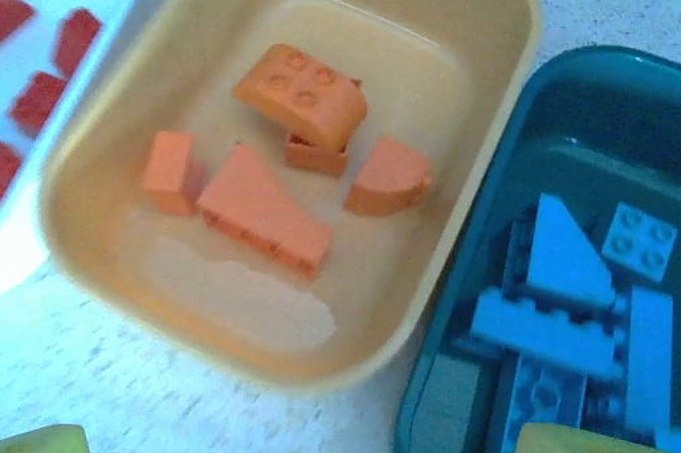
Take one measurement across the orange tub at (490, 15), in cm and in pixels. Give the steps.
Real size ~ 16.3 cm
Edges: (128, 54), (468, 209)
Apparent size = sqrt((468 - 128)**2 + (209 - 54)**2) = 374 px
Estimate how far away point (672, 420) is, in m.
0.25
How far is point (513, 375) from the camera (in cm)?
23.3
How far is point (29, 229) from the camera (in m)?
0.23
